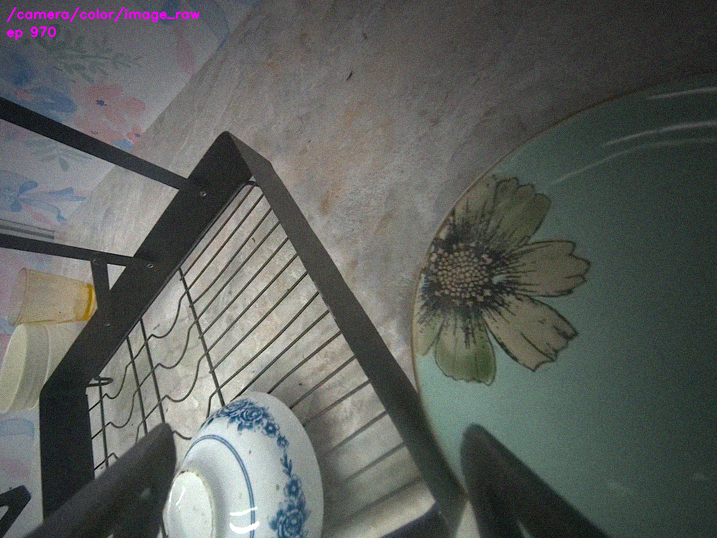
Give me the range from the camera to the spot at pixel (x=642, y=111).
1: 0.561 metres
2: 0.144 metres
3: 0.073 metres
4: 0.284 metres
2
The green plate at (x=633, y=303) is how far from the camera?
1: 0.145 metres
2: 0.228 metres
1
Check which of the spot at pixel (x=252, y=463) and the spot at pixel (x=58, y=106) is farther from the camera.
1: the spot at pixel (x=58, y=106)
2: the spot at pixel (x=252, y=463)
1
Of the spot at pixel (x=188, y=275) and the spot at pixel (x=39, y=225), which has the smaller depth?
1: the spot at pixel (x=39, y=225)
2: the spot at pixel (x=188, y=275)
2
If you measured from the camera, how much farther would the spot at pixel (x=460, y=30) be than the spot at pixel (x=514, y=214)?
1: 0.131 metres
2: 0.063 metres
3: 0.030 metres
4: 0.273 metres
2
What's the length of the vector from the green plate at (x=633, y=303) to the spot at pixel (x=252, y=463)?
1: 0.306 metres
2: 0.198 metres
2
